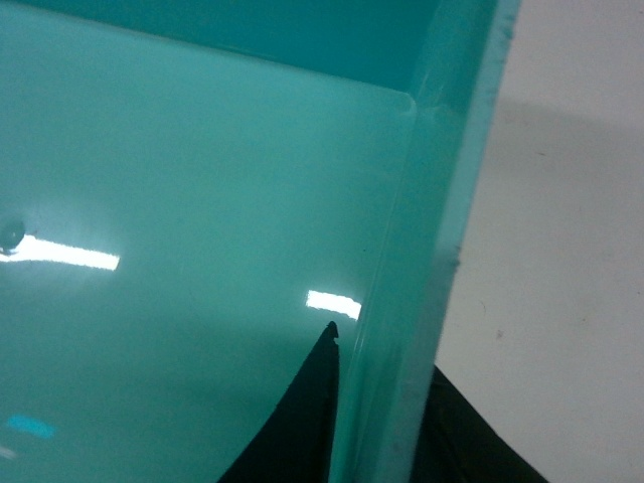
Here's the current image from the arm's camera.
How far back from the lens is the point at column 579, row 147?
A: 17 centimetres
B: 31 centimetres
Answer: A
How far back from the lens is the point at column 221, row 336?
A: 25 centimetres
B: 15 centimetres
Answer: B
How far back from the lens is the point at column 179, row 455?
A: 2 centimetres
B: 4 centimetres
C: 8 centimetres
D: 15 centimetres
Answer: D
How far back from the lens is the point at column 192, row 117?
A: 17 centimetres
B: 36 centimetres
Answer: A
How far back from the lens is the point at column 422, row 430?
A: 3 centimetres
B: 5 centimetres
C: 8 centimetres
D: 14 centimetres
Answer: C
